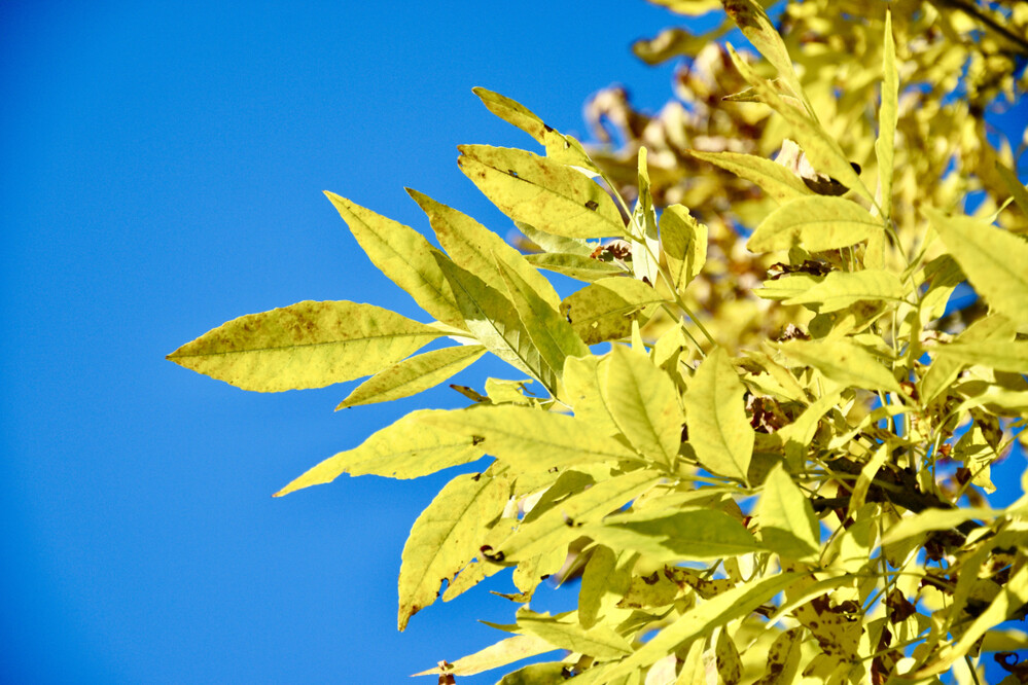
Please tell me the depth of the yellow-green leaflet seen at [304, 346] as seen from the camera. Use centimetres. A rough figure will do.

31 cm

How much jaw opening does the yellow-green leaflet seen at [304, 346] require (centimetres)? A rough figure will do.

3 cm

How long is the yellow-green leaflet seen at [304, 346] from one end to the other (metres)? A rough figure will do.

0.10 m

